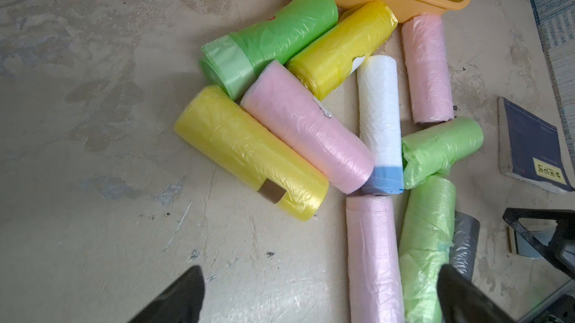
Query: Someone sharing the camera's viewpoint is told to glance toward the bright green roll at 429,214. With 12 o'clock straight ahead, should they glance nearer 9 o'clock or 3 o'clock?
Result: 3 o'clock.
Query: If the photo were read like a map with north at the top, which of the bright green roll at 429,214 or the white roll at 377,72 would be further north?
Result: The white roll.
